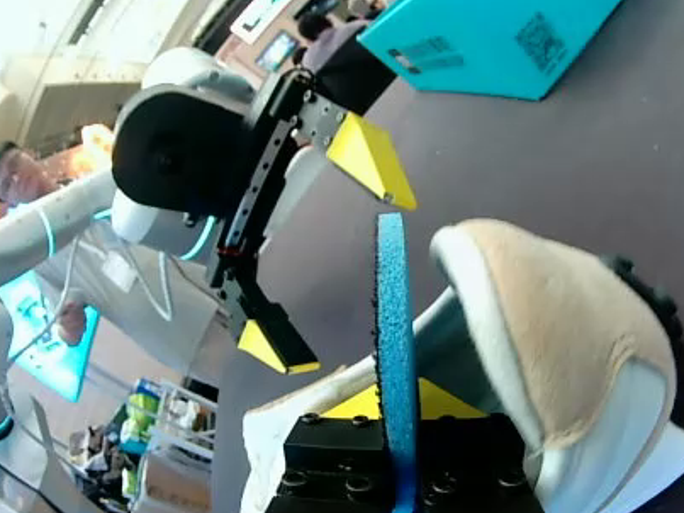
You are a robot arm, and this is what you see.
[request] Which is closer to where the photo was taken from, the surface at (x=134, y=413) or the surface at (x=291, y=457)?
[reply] the surface at (x=291, y=457)
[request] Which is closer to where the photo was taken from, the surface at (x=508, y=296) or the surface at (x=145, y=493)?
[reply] the surface at (x=508, y=296)
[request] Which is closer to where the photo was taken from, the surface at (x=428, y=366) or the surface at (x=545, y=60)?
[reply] the surface at (x=428, y=366)
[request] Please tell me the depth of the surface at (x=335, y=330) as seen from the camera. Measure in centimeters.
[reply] about 36.1 centimeters
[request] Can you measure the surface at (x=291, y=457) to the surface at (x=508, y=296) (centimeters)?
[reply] about 6.3 centimeters
